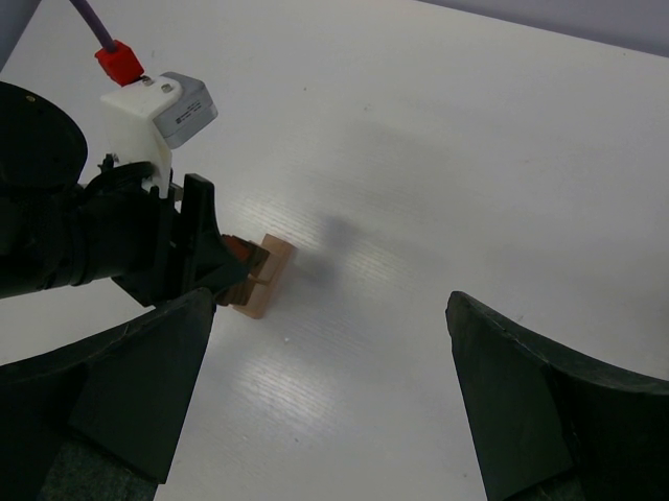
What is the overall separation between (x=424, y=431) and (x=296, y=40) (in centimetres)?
46.8

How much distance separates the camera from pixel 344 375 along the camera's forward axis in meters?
0.415

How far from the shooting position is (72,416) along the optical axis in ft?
0.245

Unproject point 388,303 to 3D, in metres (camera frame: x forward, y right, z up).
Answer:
(0.418, 0.046, -0.056)

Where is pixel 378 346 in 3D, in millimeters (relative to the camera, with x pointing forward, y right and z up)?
(412, 36, -98)

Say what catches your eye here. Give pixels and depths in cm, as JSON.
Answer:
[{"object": "red plug", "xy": [118, 61], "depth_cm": 24.1}]

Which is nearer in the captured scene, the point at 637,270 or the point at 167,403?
the point at 167,403

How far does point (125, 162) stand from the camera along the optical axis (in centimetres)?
25.9

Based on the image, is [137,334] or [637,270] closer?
[137,334]

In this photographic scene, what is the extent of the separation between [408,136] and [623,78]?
218mm

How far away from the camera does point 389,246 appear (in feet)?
1.408

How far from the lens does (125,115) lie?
0.765 ft

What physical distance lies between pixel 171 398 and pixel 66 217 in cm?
15.6

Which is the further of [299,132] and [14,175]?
[299,132]

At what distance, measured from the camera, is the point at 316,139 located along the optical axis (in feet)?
1.552

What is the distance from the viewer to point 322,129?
1.553ft

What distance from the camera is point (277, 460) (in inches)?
16.33

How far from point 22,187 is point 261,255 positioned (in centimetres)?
23.1
